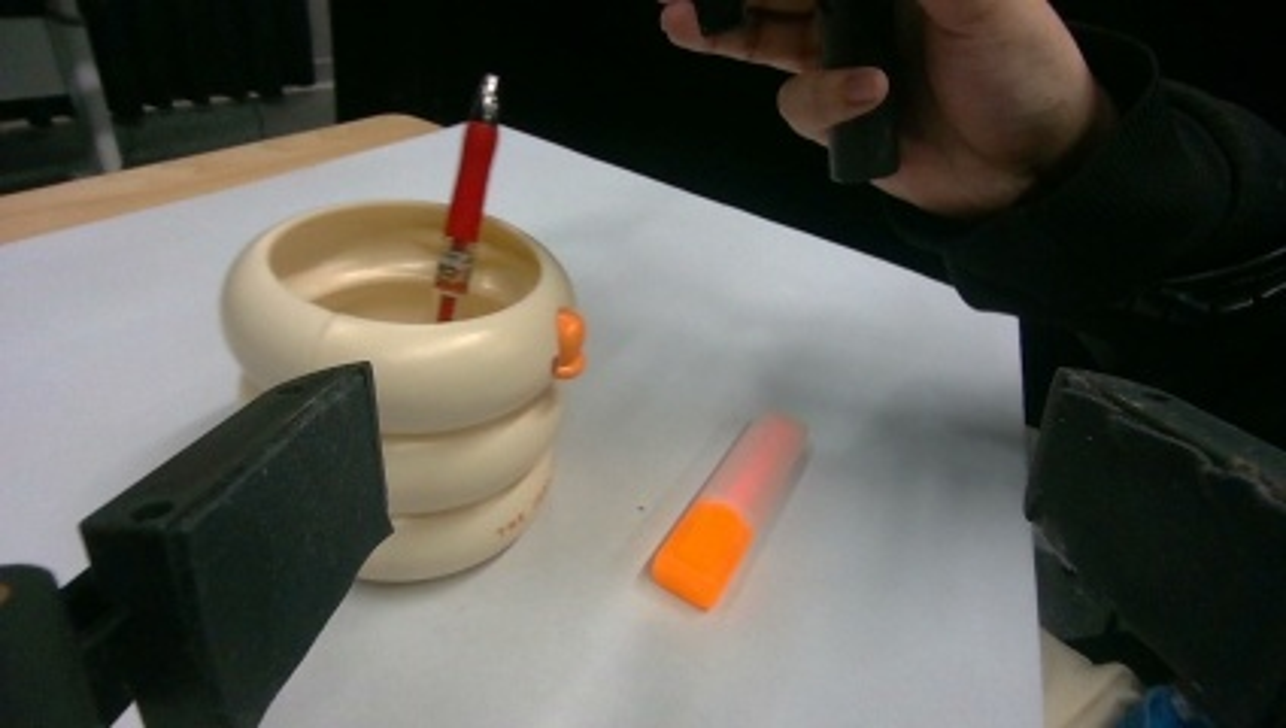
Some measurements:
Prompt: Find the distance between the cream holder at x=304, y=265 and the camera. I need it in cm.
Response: 21.7 centimetres

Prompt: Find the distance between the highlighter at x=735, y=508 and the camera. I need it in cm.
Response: 25.7 centimetres

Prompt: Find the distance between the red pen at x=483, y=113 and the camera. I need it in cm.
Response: 21.6 centimetres

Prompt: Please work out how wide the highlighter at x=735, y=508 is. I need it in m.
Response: 0.029 metres

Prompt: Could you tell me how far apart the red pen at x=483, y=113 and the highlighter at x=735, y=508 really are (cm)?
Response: 16.9 centimetres

